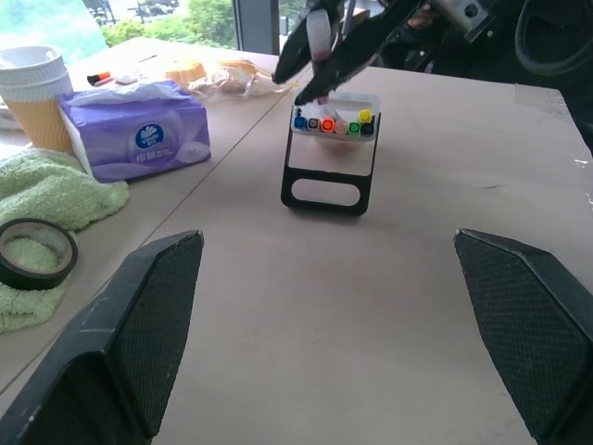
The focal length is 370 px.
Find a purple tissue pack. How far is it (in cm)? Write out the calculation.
Location: (134, 130)
Edges: (129, 85), (141, 175)
Size in pixels = sqrt((141 - 129)**2 + (175 - 85)**2) = 91 px
Physical size ~ 8.3 cm
Distance from the camera = focal length * physical size / size in pixels = 370 * 8.3 / 91 = 33.7 cm
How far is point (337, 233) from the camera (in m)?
0.301
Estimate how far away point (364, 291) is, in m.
0.257
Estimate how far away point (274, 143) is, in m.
0.414
